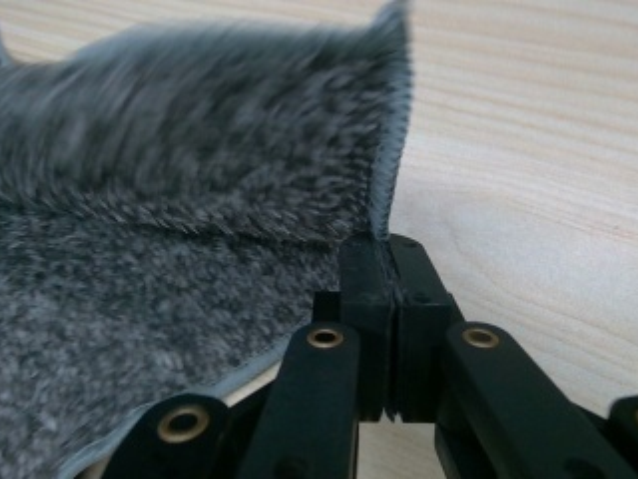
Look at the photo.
the spot at (x=18, y=294) z distance from camera - 15.9 centimeters
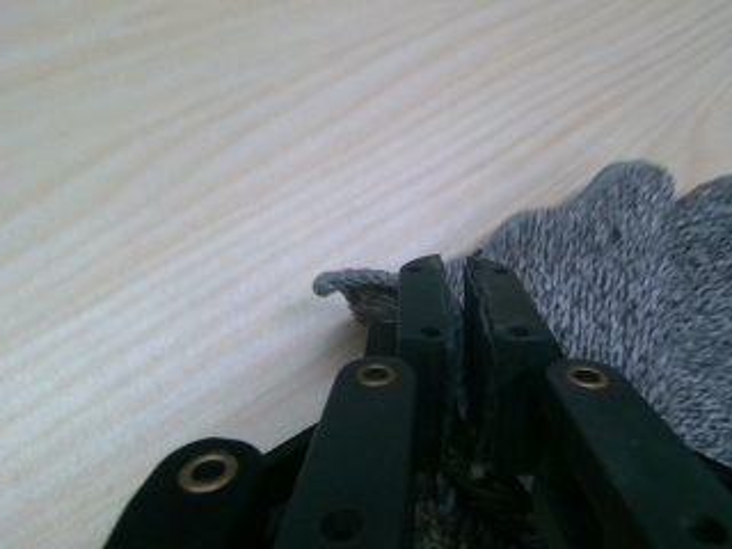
the spot at (x=234, y=291) z distance from camera - 14.8 centimeters
